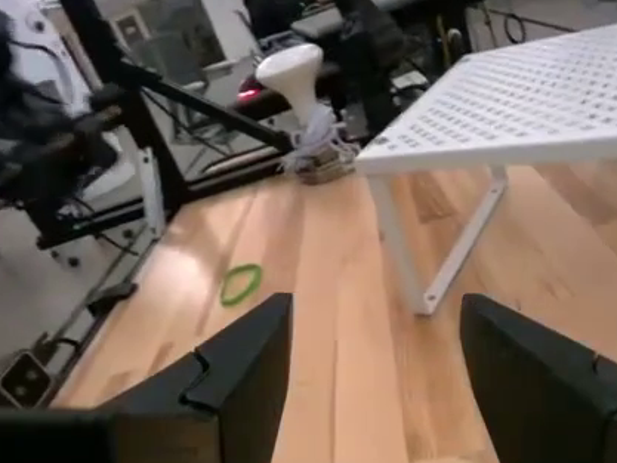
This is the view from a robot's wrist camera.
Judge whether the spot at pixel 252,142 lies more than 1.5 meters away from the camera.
No.
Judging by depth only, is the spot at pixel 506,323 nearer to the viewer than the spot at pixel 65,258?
Yes.
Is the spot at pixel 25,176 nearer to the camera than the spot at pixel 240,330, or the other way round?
The spot at pixel 240,330, it seems.
